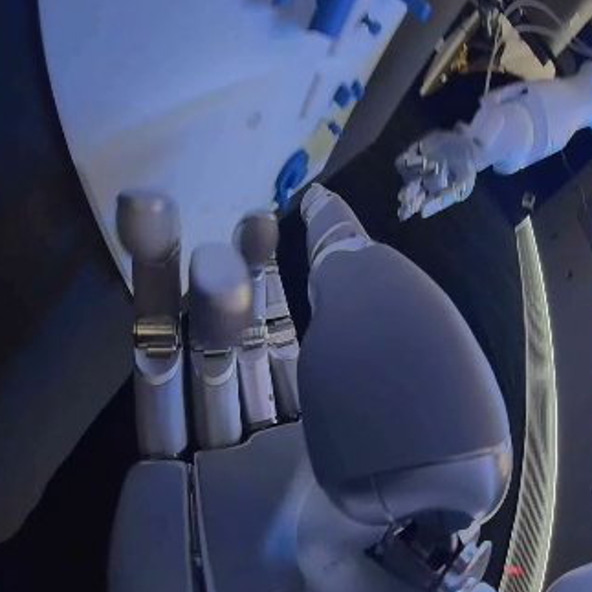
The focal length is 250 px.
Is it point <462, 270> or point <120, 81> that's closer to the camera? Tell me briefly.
Should be point <120, 81>.
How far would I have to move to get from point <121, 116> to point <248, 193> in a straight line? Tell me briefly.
Around 7.5 inches.
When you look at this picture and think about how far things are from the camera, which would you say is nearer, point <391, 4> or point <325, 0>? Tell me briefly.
Point <325, 0>, by the look of it.
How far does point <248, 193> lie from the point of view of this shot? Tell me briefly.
Roughly 11.0 inches.
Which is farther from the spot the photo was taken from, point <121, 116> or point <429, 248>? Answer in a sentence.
Point <429, 248> sits farther back.
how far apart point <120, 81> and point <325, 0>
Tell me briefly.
Roughly 4.8 inches.
